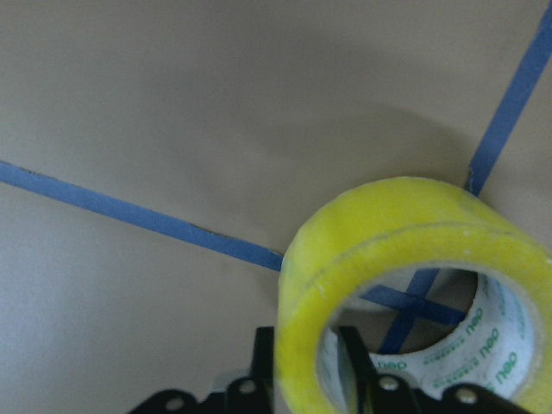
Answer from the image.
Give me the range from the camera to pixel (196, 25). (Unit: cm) 15.8
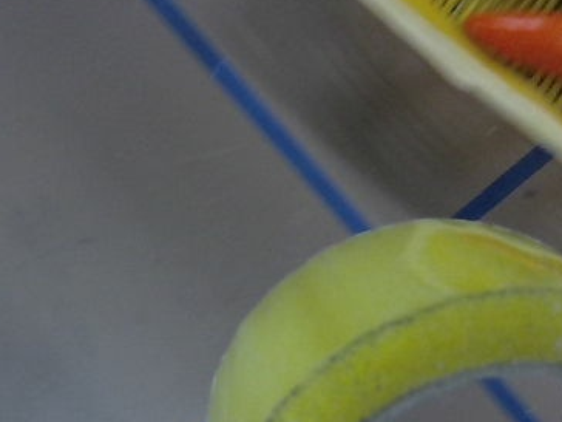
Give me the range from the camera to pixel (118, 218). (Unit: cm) 35.0
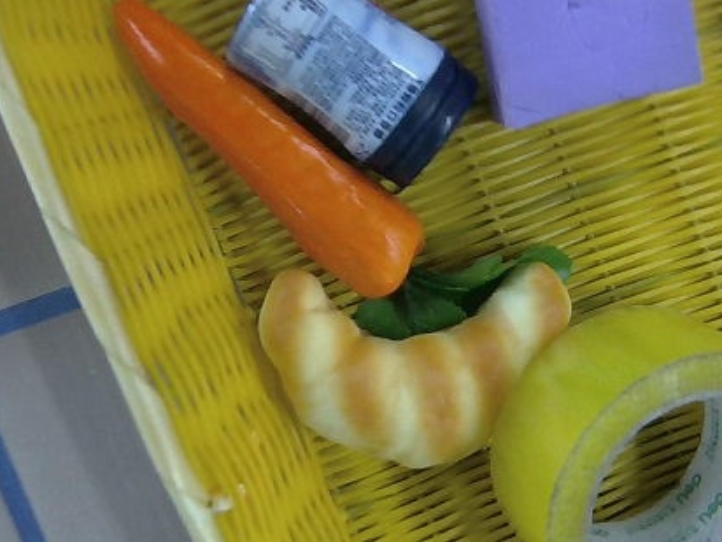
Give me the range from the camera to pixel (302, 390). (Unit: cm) 29.2
